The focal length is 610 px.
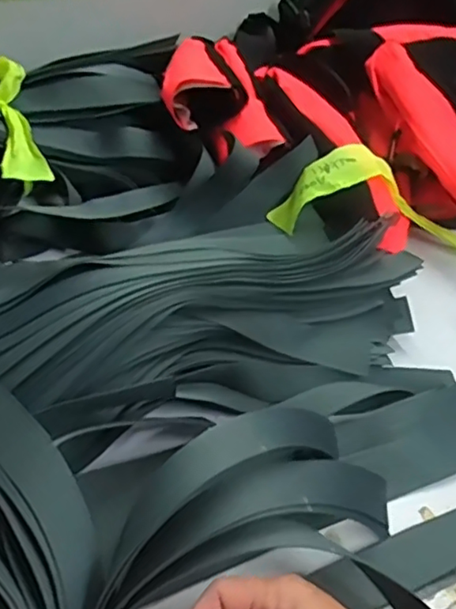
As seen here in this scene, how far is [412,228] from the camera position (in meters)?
0.746

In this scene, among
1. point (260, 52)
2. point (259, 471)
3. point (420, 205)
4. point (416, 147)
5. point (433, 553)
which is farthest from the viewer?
point (260, 52)

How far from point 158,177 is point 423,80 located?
322mm

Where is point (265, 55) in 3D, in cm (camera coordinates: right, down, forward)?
(5.4, -36.0, 87.1)

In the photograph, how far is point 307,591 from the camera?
349 mm

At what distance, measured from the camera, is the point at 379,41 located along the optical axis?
0.689 meters

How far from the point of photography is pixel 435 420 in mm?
537

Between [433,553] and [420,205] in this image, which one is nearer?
[433,553]

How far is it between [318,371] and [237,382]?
0.251ft

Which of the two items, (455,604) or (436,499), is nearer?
(455,604)

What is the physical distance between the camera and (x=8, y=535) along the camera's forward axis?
0.381m

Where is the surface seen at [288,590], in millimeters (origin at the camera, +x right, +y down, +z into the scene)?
(35, 162, 347)

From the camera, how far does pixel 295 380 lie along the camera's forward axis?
559mm

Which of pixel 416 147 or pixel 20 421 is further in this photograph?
pixel 416 147

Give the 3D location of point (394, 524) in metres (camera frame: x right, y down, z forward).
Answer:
(0.135, 0.179, 0.494)

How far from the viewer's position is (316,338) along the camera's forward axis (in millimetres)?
568

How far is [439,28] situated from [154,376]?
54.6 cm

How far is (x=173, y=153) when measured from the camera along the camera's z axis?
2.373 feet

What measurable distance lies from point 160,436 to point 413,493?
0.222m

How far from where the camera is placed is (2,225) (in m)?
0.699

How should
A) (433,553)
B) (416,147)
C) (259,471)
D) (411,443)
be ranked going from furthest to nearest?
(416,147), (411,443), (433,553), (259,471)

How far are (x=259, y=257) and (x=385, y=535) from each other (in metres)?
0.277

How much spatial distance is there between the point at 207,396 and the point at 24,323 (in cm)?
16.8
